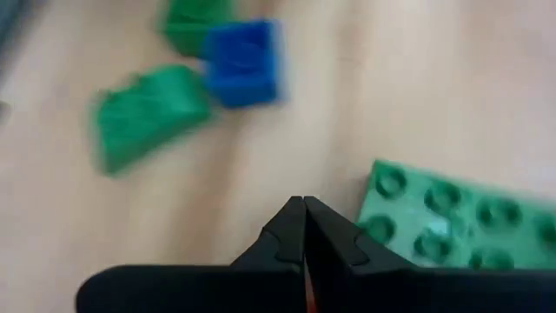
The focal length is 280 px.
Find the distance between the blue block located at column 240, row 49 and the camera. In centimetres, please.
About 13.2 cm
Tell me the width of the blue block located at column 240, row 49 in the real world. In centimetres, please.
About 3.3 cm
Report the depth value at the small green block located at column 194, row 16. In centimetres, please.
About 14.6 cm
